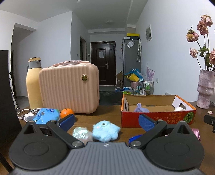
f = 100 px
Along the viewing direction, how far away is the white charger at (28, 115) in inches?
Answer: around 13.7 inches
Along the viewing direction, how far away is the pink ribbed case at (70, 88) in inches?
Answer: around 16.9 inches
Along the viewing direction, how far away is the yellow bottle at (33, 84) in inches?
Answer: around 17.7 inches
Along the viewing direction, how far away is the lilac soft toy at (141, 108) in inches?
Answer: around 14.8 inches
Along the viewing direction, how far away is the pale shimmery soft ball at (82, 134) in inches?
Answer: around 9.6 inches
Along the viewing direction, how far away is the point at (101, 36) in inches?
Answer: around 169.6 inches
